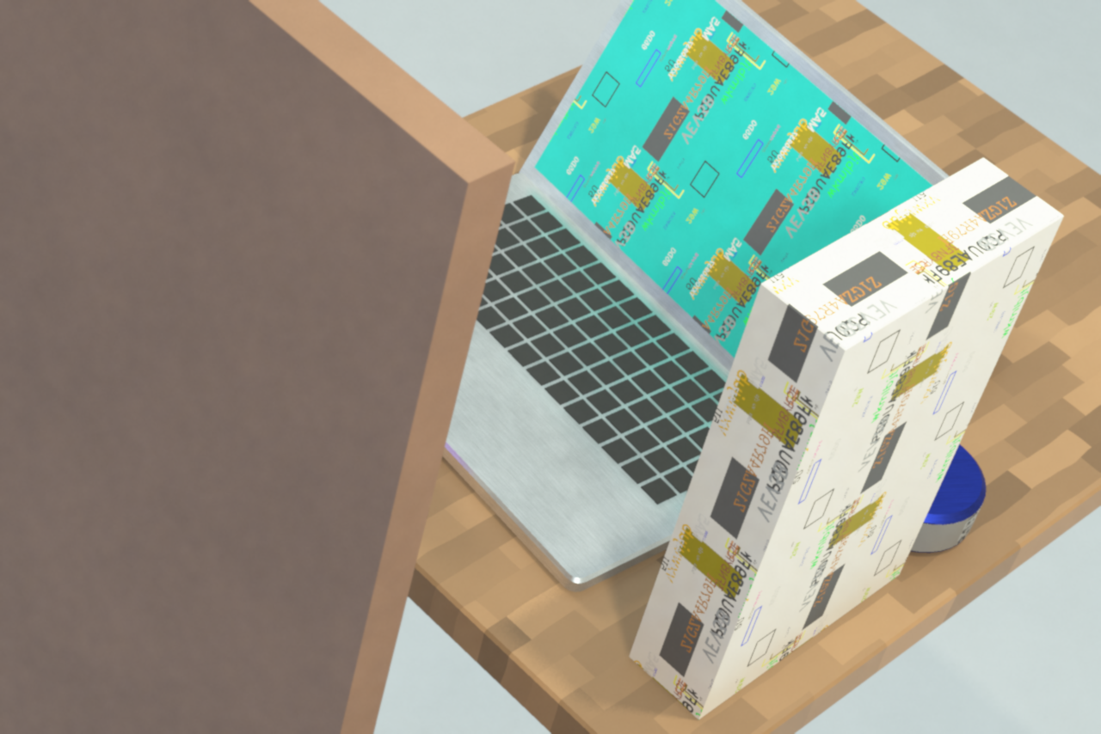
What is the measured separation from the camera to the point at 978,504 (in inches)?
58.12

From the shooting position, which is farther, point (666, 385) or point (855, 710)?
point (855, 710)

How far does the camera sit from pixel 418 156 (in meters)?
0.729

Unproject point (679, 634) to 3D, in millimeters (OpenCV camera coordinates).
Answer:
(72, 149, 1332)

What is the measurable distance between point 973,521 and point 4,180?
754 millimetres

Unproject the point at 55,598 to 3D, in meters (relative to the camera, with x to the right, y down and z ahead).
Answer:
(-0.213, 0.100, 1.031)

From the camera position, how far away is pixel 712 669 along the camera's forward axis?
1.323 meters

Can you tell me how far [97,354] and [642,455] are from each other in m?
0.606

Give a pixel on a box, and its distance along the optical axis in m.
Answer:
(839, 429), 1.217 m

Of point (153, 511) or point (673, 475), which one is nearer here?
point (153, 511)

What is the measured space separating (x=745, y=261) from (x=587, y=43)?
156.4cm

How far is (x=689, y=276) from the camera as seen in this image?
1.567m

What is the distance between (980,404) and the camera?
1594 millimetres

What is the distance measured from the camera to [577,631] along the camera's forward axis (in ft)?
4.528

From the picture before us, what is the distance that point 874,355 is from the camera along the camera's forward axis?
3.895 ft

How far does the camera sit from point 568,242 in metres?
1.608

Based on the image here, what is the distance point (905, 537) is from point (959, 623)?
3.511 ft
